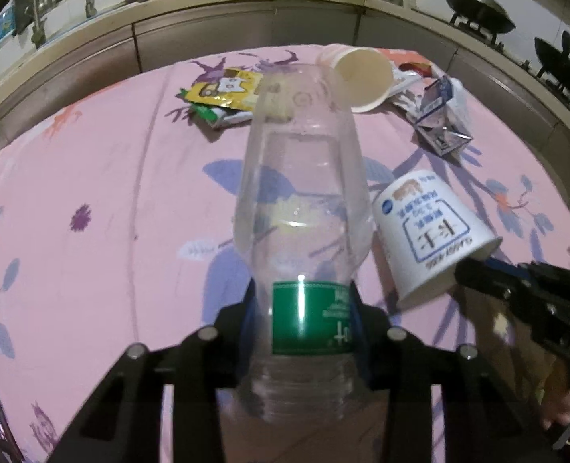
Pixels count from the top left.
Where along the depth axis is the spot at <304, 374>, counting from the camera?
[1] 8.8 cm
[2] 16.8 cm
[1] 8.8 cm
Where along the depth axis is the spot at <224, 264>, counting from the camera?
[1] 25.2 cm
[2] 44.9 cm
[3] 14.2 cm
[3] 14.2 cm
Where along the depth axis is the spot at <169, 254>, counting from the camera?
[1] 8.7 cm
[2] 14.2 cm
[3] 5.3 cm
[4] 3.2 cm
[2] 14.2 cm
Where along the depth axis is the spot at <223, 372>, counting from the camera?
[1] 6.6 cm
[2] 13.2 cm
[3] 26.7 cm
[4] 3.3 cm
[1] 6.6 cm
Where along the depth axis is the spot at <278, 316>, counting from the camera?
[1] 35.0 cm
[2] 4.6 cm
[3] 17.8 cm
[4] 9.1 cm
[4] 9.1 cm
